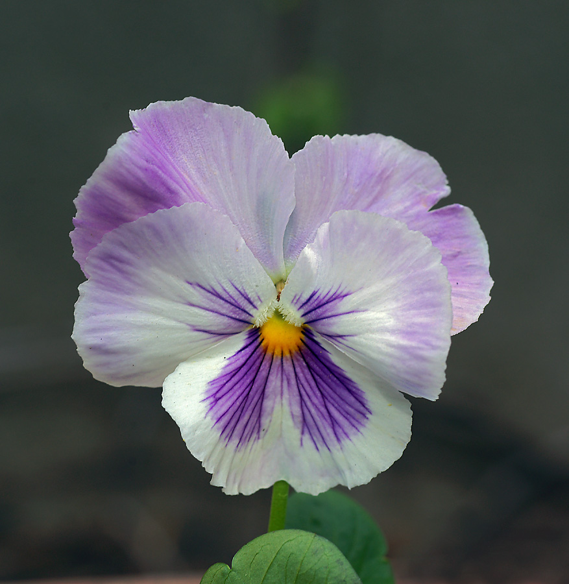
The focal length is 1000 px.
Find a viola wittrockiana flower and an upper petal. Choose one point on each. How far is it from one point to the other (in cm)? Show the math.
Viola wittrockiana flower: at (272, 289), depth ≈ 14.9 cm
Upper petal: at (192, 173), depth ≈ 14.7 cm
Gap in the image plane ≈ 2.1 cm
Depth gap = 14.9 - 14.7 = 0.2 cm
Straight-line distance = √(gap in the image plane² + depth gap²) = √(2.1² + 0.2²) = 2.1 cm
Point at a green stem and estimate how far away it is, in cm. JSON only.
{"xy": [278, 505], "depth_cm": 16.8}
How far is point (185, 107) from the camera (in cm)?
14.4
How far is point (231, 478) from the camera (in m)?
0.14
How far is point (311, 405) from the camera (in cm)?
14.7
